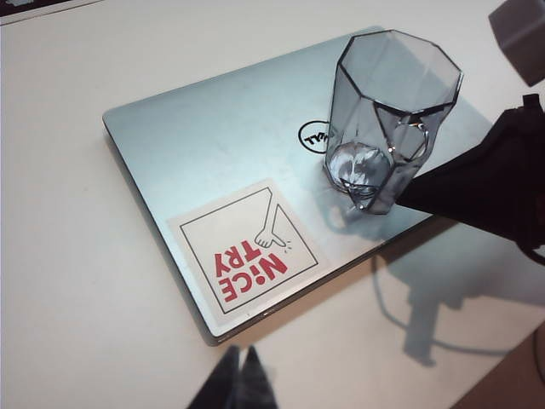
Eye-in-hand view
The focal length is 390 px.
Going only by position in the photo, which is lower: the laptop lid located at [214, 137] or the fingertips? The fingertips.
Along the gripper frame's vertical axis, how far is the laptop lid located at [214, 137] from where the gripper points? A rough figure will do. Down 3 cm.
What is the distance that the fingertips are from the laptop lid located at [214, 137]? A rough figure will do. 27 cm.
